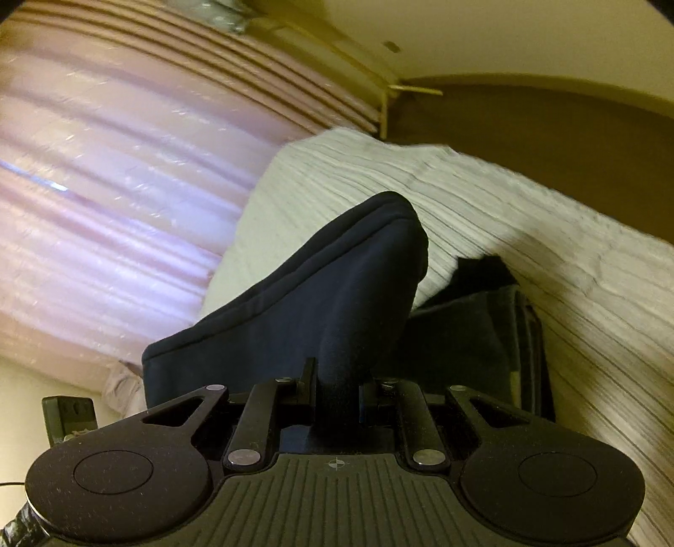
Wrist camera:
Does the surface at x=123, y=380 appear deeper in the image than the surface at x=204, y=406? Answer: Yes.
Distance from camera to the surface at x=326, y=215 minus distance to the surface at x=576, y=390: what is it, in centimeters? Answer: Roughly 39.5 cm.
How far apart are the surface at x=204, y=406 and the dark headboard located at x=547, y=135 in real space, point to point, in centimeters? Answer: Roughly 125.3 cm.
